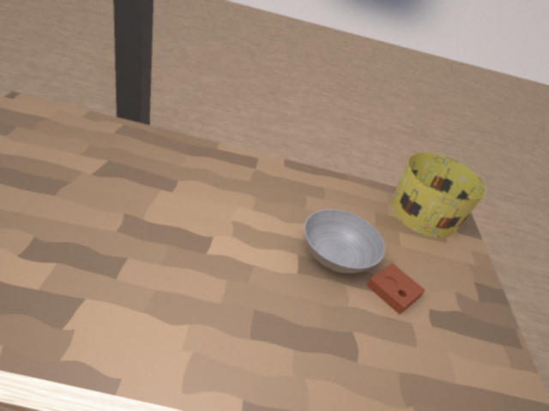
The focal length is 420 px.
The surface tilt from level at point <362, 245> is 46 degrees.
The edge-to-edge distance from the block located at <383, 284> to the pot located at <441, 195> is 196 mm.
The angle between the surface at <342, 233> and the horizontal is 43 degrees.
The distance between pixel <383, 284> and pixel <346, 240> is 157 mm.
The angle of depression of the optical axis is 38 degrees.
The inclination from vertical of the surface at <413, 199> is 4 degrees.
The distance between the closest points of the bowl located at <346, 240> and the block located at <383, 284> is 20 mm.
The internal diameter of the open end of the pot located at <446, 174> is 211 mm.
